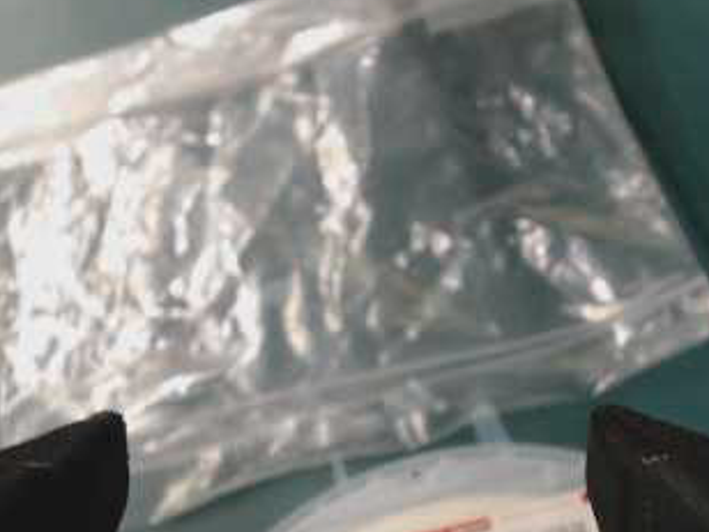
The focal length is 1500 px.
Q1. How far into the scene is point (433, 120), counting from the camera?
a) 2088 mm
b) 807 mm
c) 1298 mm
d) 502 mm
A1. d

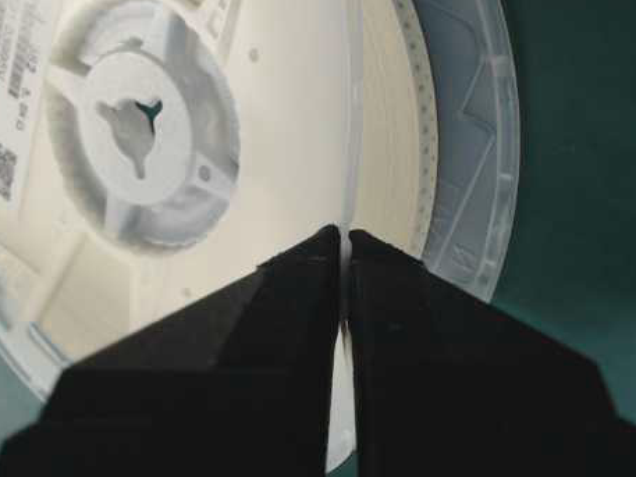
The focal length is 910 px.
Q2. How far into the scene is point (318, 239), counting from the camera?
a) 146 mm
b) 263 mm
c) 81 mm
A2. a

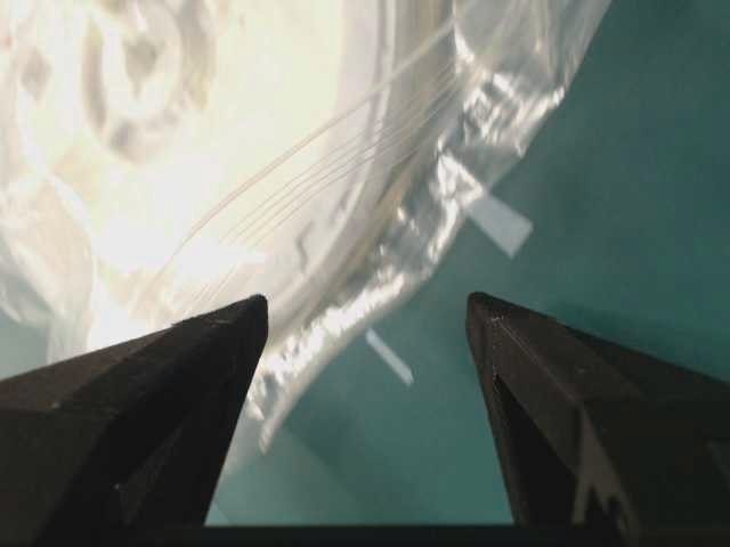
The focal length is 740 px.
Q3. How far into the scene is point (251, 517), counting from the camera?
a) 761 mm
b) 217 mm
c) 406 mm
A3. b

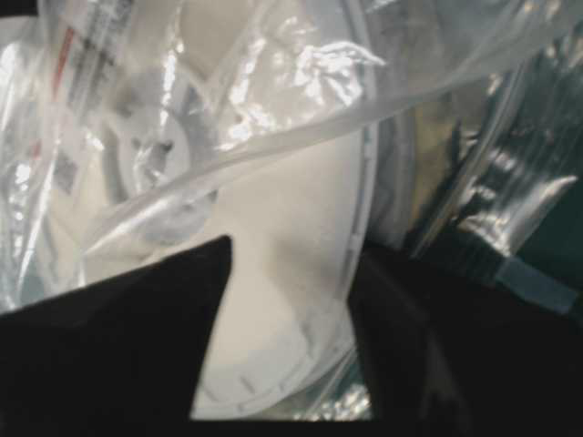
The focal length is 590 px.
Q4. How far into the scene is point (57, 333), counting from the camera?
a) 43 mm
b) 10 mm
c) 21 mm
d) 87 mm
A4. d

